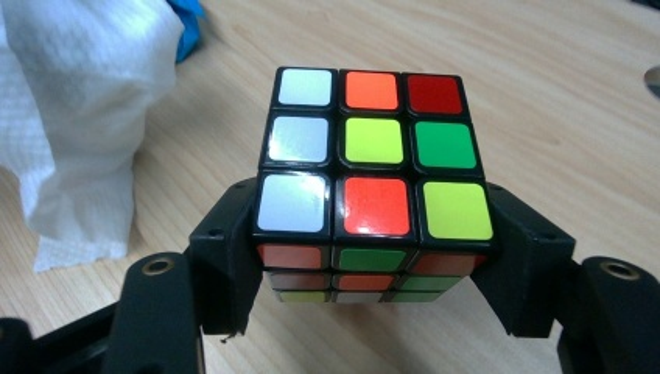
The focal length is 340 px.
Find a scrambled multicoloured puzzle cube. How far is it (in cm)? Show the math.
Position in the image: (374, 232)
Endpoints: (259, 184), (484, 184)
Size in the image = 484 - 259 = 225 px
Actual size ~ 4.8 cm
Distance from the camera = focal length * actual size / size in the image = 340 * 4.8 / 225 = 7.3 cm
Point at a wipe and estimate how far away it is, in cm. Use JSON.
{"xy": [87, 50], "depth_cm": 13.2}
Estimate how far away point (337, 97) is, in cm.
8.5
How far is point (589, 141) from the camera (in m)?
0.203
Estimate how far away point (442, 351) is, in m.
0.143
